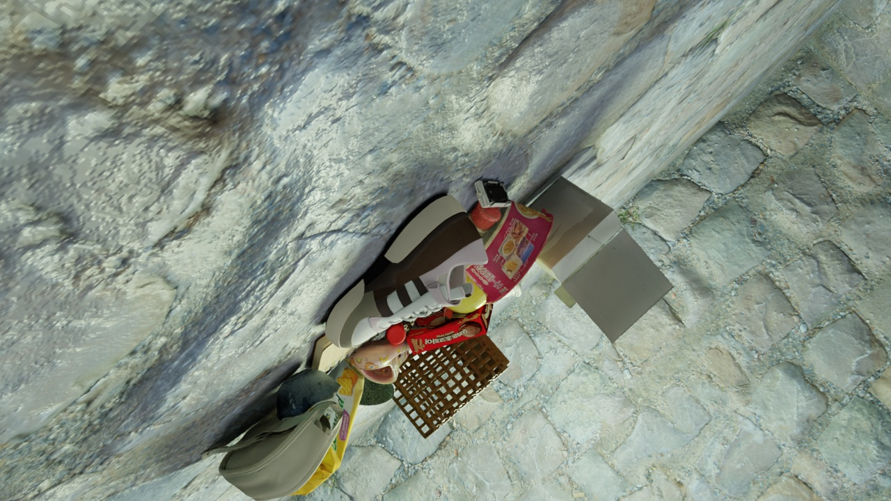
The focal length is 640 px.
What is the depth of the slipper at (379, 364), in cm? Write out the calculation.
Edges: (349, 356), (408, 356)
Real size across the line of sight ≈ 11.3 cm
Apparent size = 408 - 349 = 59 px
Depth = focal length * real size / apparent size = 640 * 11.3 / 59 = 122.6 cm
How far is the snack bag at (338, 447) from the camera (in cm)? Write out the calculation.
Edges: (353, 366), (307, 494)
Real size across the line of sight ≈ 25.1 cm
Apparent size = sqrt((353 - 307)^2 + (494 - 366)^2) = 136 px
Depth = focal length * real size / apparent size = 640 * 25.1 / 136 = 118.1 cm
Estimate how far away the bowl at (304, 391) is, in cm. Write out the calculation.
Edges: (276, 414), (337, 382)
Real size across the line of sight ≈ 11.0 cm
Apparent size = sqrt((337 - 276)^2 + (414 - 382)^2) = 69 px
Depth = focal length * real size / apparent size = 640 * 11.0 / 69 = 102.0 cm
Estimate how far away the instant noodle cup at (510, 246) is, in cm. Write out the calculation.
Edges: (548, 212), (485, 300)
Real size across the line of sight ≈ 17.7 cm
Apparent size = sqrt((548 - 485)^2 + (300 - 212)^2) = 108 px
Depth = focal length * real size / apparent size = 640 * 17.7 / 108 = 104.9 cm
